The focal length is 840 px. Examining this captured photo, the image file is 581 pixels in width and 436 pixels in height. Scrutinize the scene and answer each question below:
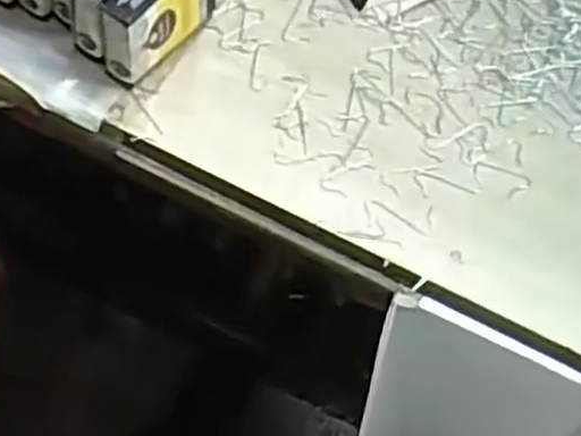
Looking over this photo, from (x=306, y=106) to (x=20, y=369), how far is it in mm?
749

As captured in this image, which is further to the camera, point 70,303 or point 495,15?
point 70,303

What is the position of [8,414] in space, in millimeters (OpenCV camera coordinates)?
(-362, 253, 1052)

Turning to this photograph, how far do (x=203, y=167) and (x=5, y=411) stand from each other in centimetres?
73.7

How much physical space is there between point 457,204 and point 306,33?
13.4 cm

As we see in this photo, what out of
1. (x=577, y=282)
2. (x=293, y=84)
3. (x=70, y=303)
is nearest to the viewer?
(x=577, y=282)

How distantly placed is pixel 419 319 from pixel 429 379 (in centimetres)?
3.3

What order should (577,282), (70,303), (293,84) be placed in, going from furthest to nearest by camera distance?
1. (70,303)
2. (293,84)
3. (577,282)

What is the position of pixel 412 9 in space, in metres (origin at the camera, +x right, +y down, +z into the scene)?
(0.071, -0.121, 0.506)

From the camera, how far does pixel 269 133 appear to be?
1.504 ft

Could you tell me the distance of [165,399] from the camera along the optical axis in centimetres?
113.7

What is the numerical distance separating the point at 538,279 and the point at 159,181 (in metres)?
0.203

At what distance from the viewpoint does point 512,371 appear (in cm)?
44.8

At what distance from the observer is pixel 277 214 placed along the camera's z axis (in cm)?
44.0

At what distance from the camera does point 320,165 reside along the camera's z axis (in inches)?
17.75

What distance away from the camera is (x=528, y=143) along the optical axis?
0.466m

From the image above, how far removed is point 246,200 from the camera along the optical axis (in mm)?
443

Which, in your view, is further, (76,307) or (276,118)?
(76,307)

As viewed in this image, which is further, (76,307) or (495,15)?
(76,307)

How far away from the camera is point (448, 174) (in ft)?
1.491

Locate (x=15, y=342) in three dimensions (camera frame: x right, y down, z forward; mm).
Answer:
(-357, 161, 1068)

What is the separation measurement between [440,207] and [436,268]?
0.117 ft

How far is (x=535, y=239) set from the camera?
0.440 metres
